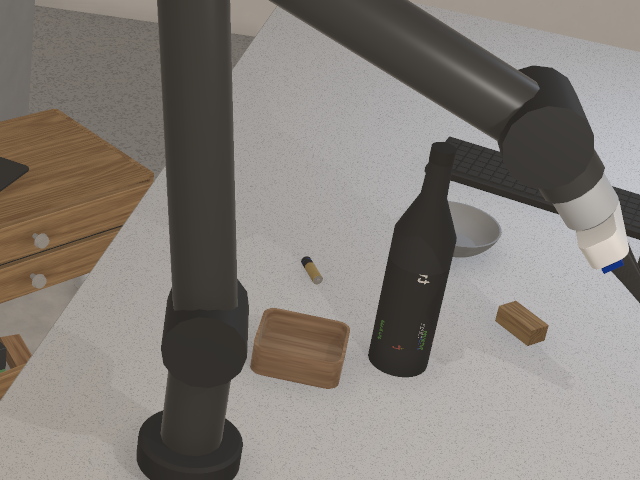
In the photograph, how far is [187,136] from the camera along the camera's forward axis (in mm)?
1329

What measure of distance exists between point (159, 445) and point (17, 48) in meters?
1.745

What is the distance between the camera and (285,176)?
7.150 ft

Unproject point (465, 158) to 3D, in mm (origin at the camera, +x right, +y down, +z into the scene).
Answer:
(234, -131, 2291)

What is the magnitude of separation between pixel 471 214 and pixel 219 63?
0.870m

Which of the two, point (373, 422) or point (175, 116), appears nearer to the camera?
point (175, 116)

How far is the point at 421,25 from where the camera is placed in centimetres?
129.2

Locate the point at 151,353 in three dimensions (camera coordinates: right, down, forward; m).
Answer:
(-0.204, 0.138, 1.728)

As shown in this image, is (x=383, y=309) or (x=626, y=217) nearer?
(x=383, y=309)

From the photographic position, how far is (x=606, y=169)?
7.800 ft

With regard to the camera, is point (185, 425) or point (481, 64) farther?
point (185, 425)

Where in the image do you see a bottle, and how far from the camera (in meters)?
(416,274), 1.691 meters

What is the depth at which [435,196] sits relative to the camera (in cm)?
166.3

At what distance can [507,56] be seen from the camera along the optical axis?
274.9 cm

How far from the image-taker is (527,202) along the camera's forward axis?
2.218 metres

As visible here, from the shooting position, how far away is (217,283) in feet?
4.641

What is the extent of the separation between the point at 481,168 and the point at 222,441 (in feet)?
2.865

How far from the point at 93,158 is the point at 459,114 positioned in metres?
1.514

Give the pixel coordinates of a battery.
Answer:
(311, 270)
